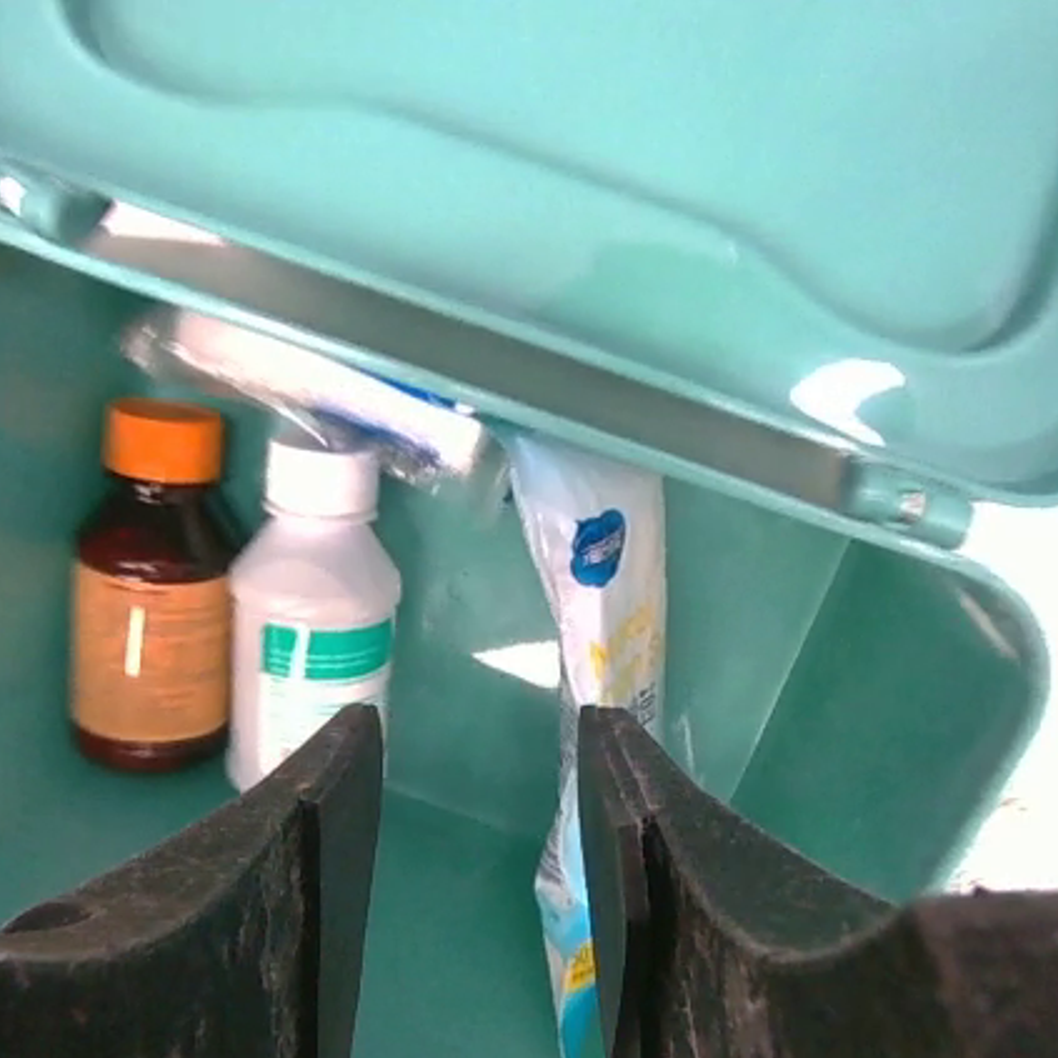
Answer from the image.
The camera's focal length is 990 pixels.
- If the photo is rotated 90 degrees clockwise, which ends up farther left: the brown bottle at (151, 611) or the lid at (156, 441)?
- the brown bottle
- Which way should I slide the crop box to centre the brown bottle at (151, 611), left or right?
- left
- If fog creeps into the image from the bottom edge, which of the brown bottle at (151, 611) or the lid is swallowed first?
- the brown bottle
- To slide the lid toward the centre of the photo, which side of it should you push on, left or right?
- left
